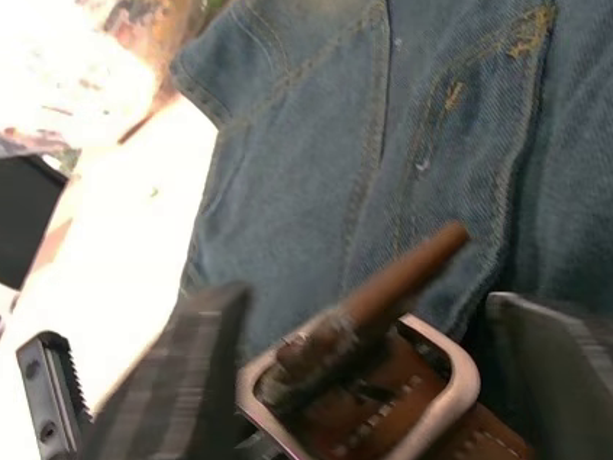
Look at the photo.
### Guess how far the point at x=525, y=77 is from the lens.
In camera coordinates, the point at x=525, y=77 has a depth of 16.2 centimeters.

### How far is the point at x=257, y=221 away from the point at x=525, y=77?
The point at x=257, y=221 and the point at x=525, y=77 are 14.6 centimeters apart.

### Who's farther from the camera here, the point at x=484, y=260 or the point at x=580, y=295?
Of the point at x=484, y=260 and the point at x=580, y=295, the one with the larger depth is the point at x=484, y=260.

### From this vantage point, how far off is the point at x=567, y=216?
As far as I can tell, the point at x=567, y=216 is 13.1 centimeters from the camera.

